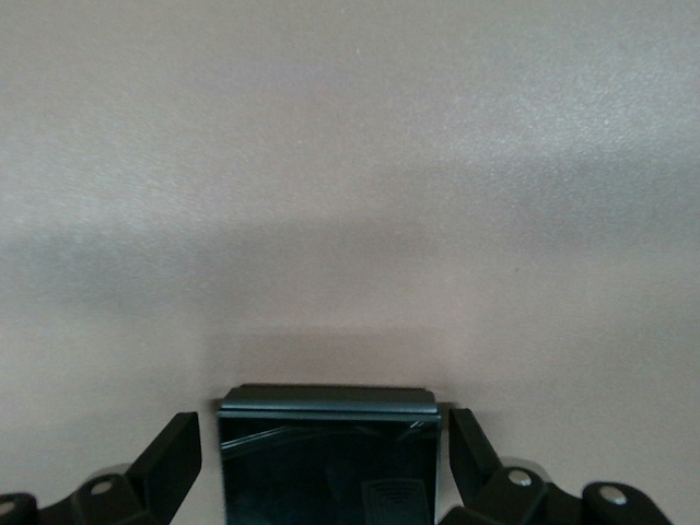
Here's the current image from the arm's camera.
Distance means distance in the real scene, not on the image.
1. Based on this photo, what's the distance between the point at (636, 127) and the point at (301, 86)? Reply in plain English.
A string stretched from the point at (636, 127) to the point at (301, 86) would measure 107 mm.
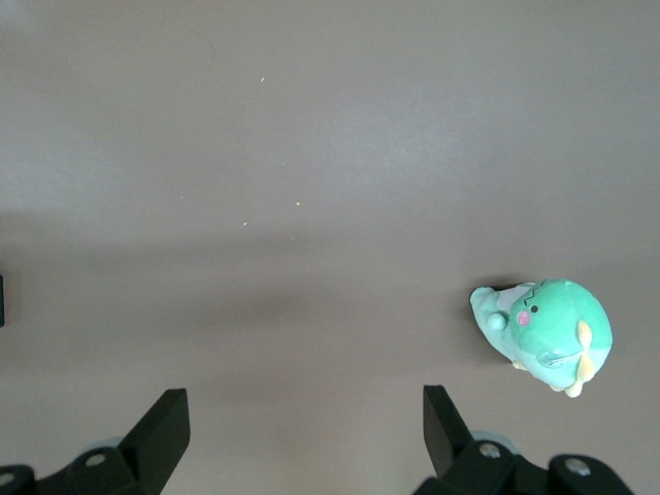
2. Based on this photo, what's the distance between the point at (639, 469) and the point at (185, 39)? Reply in plain English.
A string stretched from the point at (639, 469) to the point at (185, 39) would measure 961 mm.
